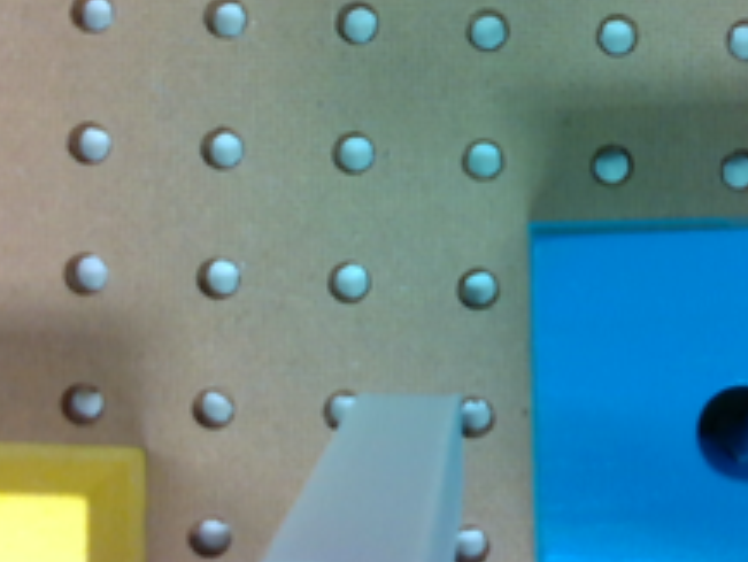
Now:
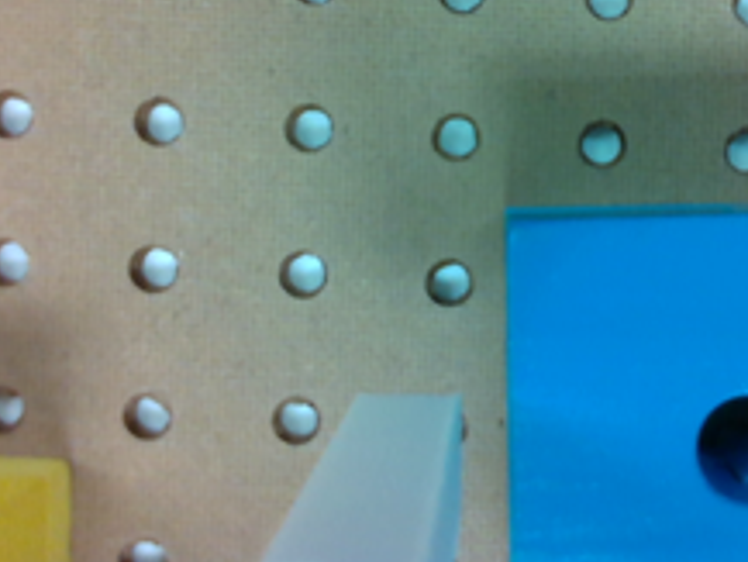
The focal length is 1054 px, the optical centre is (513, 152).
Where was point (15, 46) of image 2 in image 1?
[94, 83]
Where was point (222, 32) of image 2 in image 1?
[276, 69]
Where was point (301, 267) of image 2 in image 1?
[347, 276]
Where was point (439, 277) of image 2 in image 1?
[469, 284]
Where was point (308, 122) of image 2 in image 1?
[352, 147]
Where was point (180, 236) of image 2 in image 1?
[242, 249]
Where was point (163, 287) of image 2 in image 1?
[226, 295]
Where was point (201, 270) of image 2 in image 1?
[260, 279]
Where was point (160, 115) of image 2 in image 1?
[222, 142]
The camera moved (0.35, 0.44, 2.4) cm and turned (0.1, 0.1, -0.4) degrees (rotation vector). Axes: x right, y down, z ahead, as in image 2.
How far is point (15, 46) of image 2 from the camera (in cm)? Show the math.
In image 1: (94, 83)
Lens distortion: small
Corrected for the turn = (94, 83) rotated by (-0.1, -0.1, 0.4) degrees = (92, 82)
Parallax in x = 92 − 15 = 77 px
Pixels from centre = 92 − 513 = -421 px
Depth = (focal length × move right − pixels from centre × move ahead) / parallax = (1054 × 0.35 − (-421) × 2.4) / 77 = (368.9 − (-1010.4)) / 77 = 1379.3 / 77 = 17.9 cm
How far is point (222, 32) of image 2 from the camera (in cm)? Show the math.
In image 1: (276, 69)
Lens distortion: small
Corrected for the turn = (276, 69) rotated by (-0.1, -0.1, 0.4) degrees = (275, 69)
Parallax in x = 275 − 222 = 53 px
Pixels from centre = 275 − 513 = -238 px
Depth = (focal length × move right − pixels from centre × move ahead) / parallax = (1054 × 0.35 − (-238) × 2.4) / 53 = (368.9 − (-571.2)) / 53 = 940.1 / 53 = 17.7 cm
